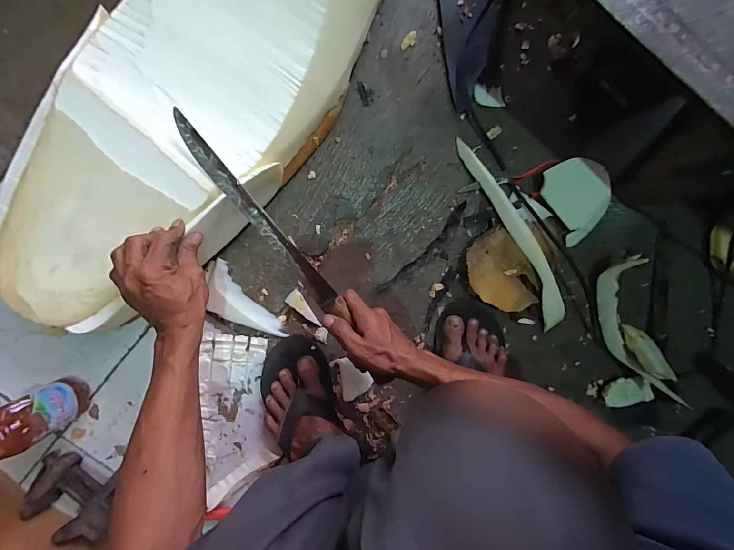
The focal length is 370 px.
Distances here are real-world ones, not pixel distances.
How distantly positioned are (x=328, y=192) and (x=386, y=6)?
0.285 meters

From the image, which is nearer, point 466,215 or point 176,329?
point 176,329

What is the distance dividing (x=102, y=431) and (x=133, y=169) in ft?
1.408

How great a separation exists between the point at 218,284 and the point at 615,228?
63.9 cm

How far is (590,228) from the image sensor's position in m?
0.573

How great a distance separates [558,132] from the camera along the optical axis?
57.9cm

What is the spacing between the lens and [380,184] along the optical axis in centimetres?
57.8

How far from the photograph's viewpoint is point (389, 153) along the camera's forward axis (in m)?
0.572

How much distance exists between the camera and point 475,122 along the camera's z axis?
564 mm

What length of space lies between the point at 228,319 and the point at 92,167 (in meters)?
0.273

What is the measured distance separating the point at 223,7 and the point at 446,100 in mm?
323

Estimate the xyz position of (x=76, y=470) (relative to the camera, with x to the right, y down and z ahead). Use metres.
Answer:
(-0.452, 0.304, 0.573)

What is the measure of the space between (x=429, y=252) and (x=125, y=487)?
470 mm

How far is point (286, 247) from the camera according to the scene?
1.543 feet

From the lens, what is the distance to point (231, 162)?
46.1cm

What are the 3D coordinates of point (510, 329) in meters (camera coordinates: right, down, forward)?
(0.238, 0.091, 0.612)

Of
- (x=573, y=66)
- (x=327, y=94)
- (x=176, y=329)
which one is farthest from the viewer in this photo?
(x=573, y=66)

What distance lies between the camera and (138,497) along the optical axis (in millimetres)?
326

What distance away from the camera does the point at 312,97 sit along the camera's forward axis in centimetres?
47.9

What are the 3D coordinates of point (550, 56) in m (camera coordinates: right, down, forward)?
(0.278, -0.332, 0.559)

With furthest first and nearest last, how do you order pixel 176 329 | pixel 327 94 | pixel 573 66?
pixel 573 66 > pixel 327 94 > pixel 176 329

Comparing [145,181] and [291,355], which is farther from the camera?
[291,355]
